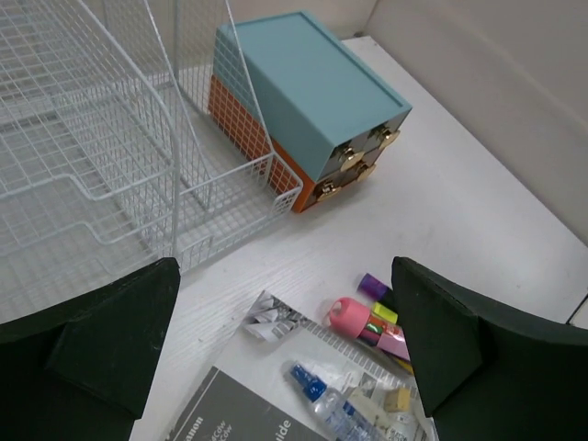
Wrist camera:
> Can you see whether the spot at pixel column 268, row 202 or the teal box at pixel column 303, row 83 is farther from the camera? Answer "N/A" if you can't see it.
The spot at pixel column 268, row 202
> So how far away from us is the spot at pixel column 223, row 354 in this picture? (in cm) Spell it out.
Thirty-eight centimetres
